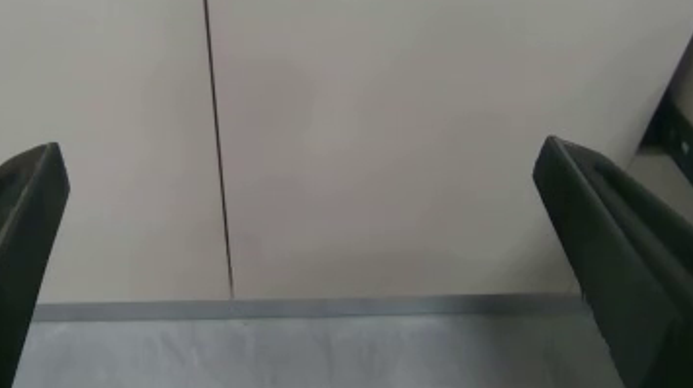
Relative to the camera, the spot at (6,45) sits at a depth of 19 in.
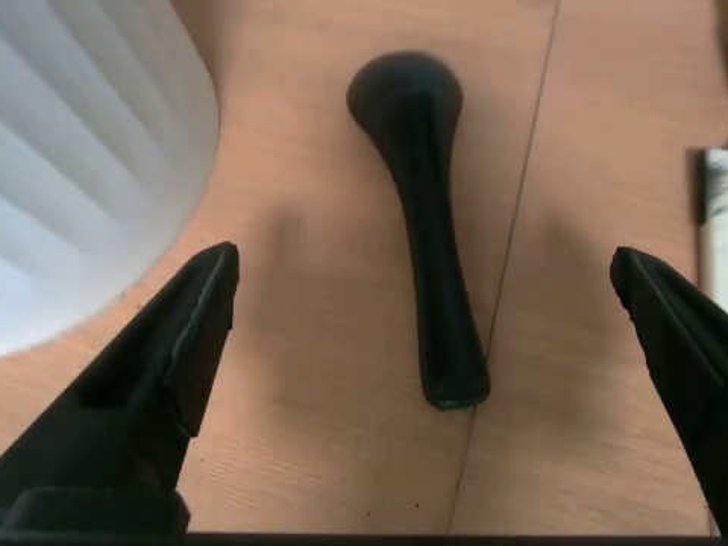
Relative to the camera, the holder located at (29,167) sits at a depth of 5 in.
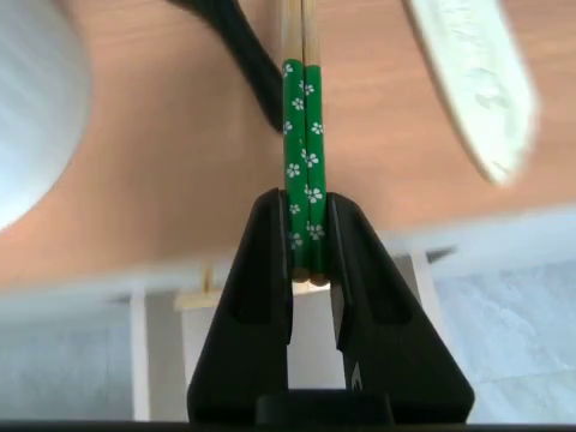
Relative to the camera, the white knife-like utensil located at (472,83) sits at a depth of 9 in.
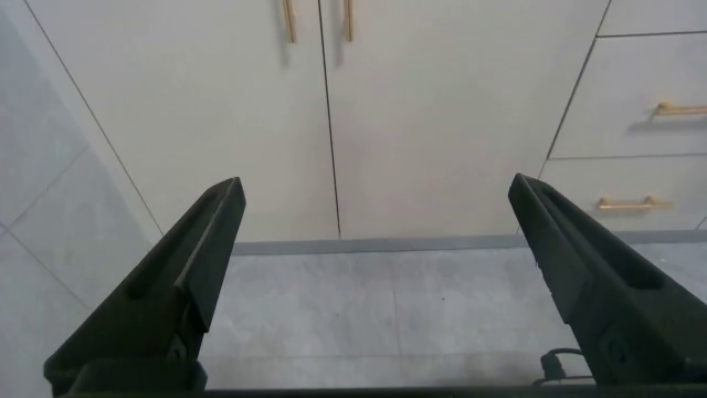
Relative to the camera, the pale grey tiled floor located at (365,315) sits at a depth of 32 in.
